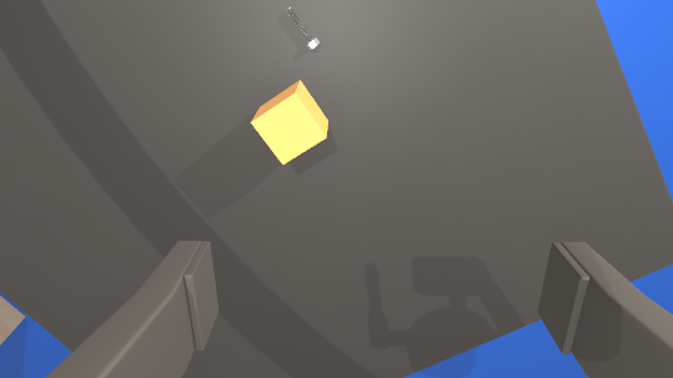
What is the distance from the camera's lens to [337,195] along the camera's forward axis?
482 mm

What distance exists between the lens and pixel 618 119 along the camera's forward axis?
1.446 ft

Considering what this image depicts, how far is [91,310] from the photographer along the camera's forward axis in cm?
55.7

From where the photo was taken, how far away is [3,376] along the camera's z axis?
173.4cm

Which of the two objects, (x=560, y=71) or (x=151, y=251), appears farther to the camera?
(x=151, y=251)

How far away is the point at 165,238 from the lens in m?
0.51

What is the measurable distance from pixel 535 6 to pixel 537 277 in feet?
0.93

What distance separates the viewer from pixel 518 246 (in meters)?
0.50

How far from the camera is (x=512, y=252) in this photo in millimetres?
507

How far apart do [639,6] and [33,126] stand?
126.9 cm

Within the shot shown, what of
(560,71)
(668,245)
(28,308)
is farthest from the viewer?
(28,308)

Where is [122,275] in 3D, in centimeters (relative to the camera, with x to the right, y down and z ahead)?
(-24.5, 9.9, 53.3)

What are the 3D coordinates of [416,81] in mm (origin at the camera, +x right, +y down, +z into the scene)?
(72, -97, 430)

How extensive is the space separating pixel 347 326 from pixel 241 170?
0.23 m

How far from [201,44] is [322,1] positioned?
0.372 ft

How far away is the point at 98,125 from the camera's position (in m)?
0.45

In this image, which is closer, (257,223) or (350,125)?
(350,125)
